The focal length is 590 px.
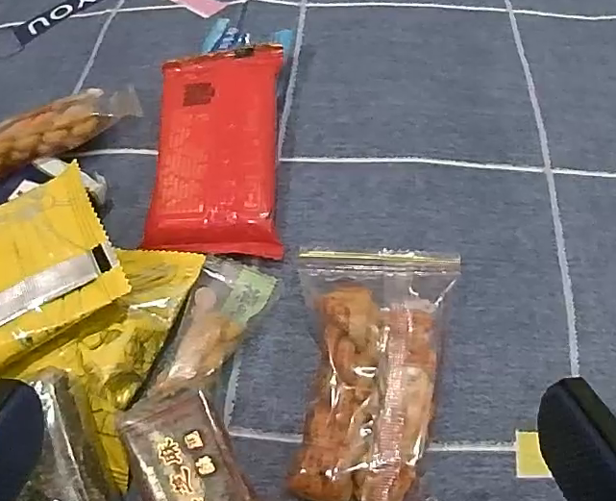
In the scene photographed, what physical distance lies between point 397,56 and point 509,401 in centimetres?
18.8

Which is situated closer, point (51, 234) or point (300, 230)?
point (51, 234)

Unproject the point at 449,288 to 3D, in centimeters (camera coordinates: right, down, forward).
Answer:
(4.9, 1.4, 20.3)

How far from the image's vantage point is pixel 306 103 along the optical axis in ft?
0.935

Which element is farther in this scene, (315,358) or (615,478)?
(315,358)

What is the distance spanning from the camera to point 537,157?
0.256 meters

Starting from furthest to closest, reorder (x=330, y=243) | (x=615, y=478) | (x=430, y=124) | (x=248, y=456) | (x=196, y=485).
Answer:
1. (x=430, y=124)
2. (x=330, y=243)
3. (x=248, y=456)
4. (x=196, y=485)
5. (x=615, y=478)

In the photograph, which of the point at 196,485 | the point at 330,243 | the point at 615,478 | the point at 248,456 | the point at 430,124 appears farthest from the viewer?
the point at 430,124

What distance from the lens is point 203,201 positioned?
23.8 centimetres

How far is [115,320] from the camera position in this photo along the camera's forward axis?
20.2cm

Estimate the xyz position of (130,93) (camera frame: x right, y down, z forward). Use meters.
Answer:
(-0.087, -0.076, 0.275)

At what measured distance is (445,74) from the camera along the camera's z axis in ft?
0.948

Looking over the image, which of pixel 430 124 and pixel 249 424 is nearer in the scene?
pixel 249 424

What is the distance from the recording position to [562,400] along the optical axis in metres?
0.094

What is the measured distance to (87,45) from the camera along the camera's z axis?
0.329m

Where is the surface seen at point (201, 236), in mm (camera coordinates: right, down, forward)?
(-43, -6, 235)

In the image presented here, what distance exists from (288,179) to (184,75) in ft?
0.246

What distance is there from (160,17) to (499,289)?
0.256 metres

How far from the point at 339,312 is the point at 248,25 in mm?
202

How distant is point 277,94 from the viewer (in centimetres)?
29.0

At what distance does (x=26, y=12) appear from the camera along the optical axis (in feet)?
1.200

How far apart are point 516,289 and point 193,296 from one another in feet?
0.404

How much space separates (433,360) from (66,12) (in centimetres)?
33.2
